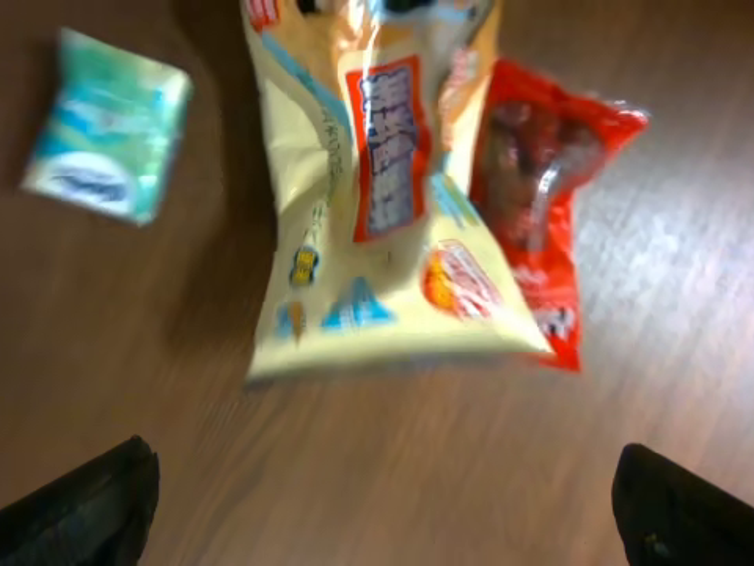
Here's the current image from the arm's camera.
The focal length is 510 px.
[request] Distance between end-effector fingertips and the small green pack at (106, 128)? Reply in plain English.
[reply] Roughly 22.9 cm.
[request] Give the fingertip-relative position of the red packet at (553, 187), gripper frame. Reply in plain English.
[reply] I'd say 8.6 cm right, 0.6 cm up and 18.7 cm forward.
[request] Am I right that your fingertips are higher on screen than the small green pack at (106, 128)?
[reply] No.
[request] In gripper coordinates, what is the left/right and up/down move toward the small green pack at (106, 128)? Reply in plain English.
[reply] The alignment correction needed for the small green pack at (106, 128) in the tool frame is 13.5 cm left and 3.7 cm up.
